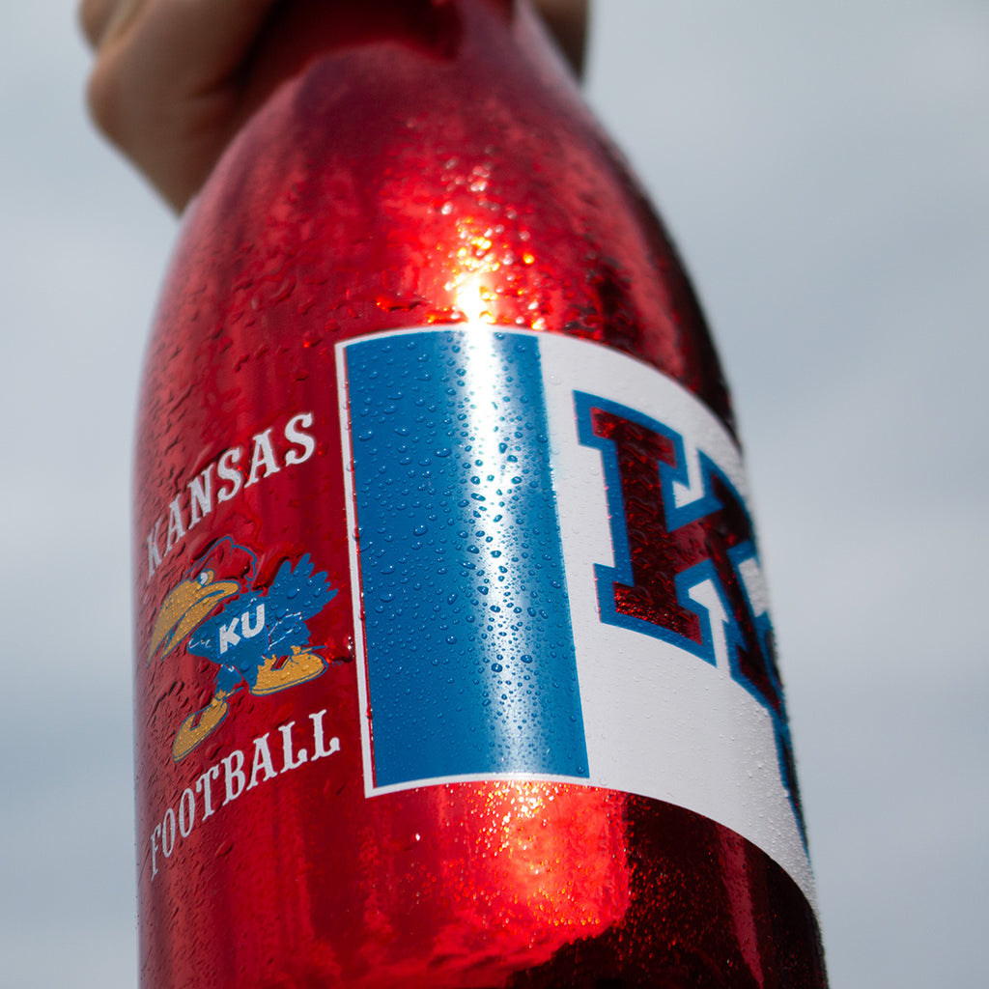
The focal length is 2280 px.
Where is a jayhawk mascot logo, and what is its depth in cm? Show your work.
Position in the image: (240, 630)
Opposite edges: (173, 756), (305, 554)
Size in the image = √((305 - 173)² + (756 - 554)²) = 241 px
True size ≈ 2.7 cm
Depth = focal length · true size / size in the image = 2280 · 2.7 / 241 = 25.5 cm
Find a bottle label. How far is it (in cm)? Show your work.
Position in the image: (559, 579)
Opposite edges: (377, 337), (808, 899)
Size in the image = √((808 - 377)² + (899 - 337)²) = 708 px
True size ≈ 7.8 cm
Depth = focal length · true size / size in the image = 2280 · 7.8 / 708 = 25.1 cm
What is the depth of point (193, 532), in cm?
26.6
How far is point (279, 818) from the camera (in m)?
0.239
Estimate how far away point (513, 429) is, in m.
0.257
